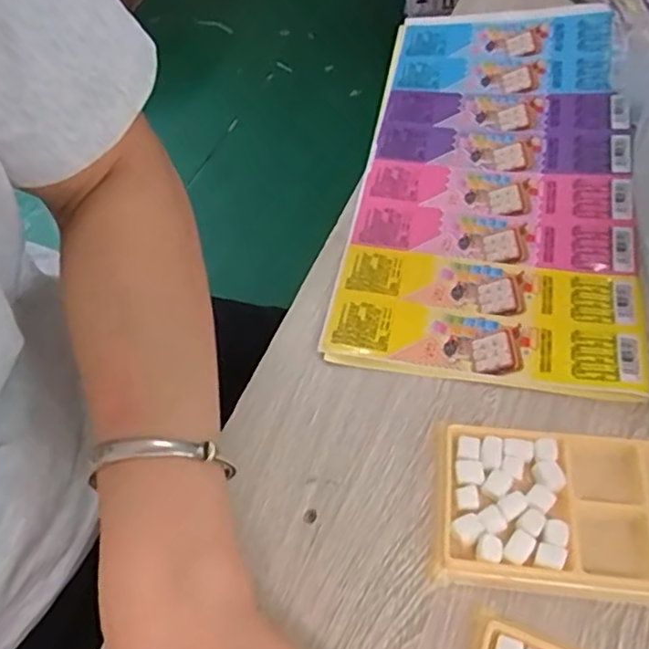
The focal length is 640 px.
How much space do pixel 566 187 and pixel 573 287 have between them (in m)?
0.086

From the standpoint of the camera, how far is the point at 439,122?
480 millimetres

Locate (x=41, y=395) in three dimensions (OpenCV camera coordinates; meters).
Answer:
(-0.146, 0.037, 0.330)

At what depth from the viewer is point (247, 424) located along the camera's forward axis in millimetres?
341

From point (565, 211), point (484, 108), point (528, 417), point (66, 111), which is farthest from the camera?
point (484, 108)

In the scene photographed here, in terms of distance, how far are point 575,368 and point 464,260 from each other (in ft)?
0.314

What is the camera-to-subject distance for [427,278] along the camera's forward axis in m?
0.392

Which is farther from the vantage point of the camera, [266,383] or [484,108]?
[484,108]

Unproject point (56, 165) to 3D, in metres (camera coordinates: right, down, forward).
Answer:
(-0.114, -0.068, 0.272)

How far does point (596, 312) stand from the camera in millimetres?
374

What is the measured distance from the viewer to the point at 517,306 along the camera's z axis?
1.241 feet

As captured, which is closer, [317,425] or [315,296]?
[317,425]

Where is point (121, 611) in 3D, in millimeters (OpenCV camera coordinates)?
(-74, 105, 235)

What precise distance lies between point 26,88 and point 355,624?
260 millimetres

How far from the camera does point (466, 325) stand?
1.217 ft

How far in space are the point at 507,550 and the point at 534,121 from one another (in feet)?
1.057

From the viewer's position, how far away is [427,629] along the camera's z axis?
28.1cm

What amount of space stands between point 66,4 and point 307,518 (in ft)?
0.805

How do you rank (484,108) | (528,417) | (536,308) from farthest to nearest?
(484,108) > (536,308) > (528,417)

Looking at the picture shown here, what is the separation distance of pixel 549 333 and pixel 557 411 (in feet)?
0.156

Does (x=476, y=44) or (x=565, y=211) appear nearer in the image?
(x=565, y=211)

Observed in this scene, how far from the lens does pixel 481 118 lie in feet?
1.570

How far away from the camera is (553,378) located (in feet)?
1.133
